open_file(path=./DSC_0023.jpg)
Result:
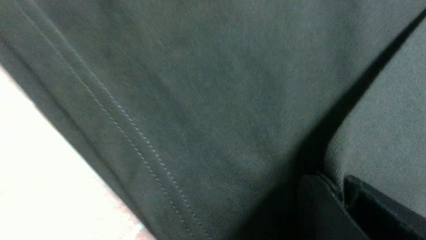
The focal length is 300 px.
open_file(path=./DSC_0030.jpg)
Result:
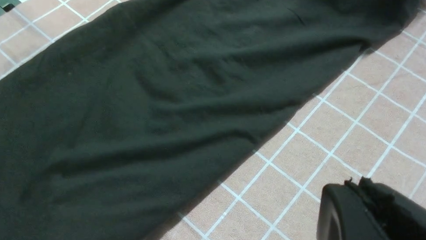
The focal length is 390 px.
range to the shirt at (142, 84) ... 41.7 centimeters
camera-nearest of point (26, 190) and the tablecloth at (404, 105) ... Point (26, 190)
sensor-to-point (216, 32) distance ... 45.0 centimeters
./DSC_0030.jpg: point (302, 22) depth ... 46.7 centimeters
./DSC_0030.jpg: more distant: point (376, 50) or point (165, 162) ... Point (376, 50)
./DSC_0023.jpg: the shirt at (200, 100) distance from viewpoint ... 14.4 centimeters
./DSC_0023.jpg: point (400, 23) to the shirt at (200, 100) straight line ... 10.3 centimeters
